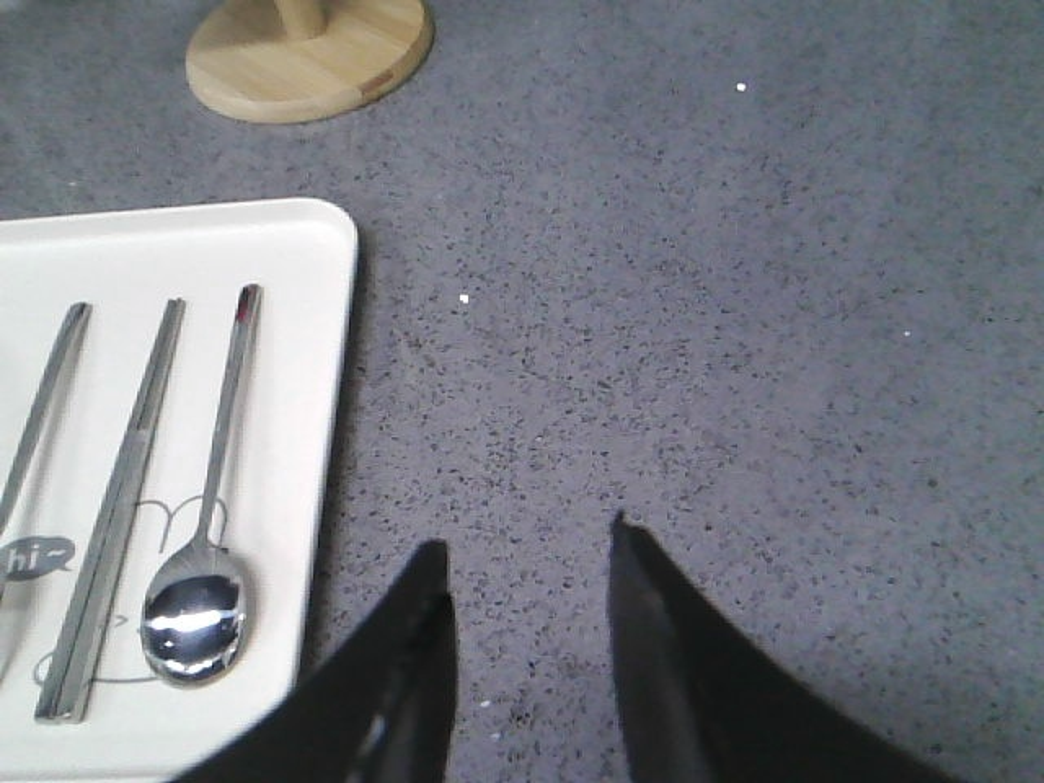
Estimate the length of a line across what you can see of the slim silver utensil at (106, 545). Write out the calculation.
Actual size ≈ 18.6 cm
Edges: (57, 721), (177, 300)
Size in the image = √((177 - 57)² + (721 - 300)²) = 438 px
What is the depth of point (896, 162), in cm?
39.9
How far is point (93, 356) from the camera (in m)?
0.366
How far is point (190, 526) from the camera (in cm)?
31.1
